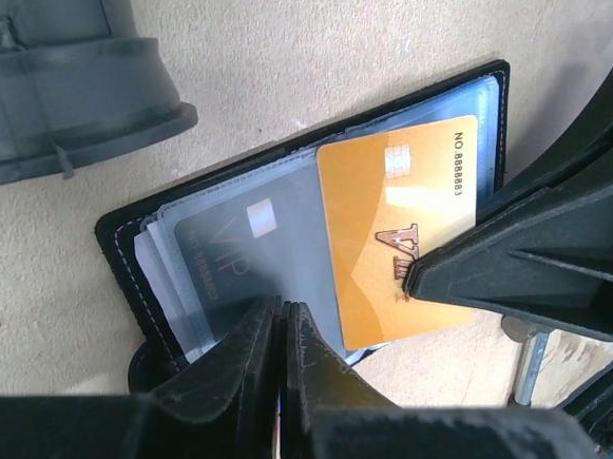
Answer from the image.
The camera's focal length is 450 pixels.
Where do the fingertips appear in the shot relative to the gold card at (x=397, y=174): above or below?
below

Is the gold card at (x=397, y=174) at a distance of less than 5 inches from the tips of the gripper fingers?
yes

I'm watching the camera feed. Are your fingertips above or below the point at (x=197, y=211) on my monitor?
below

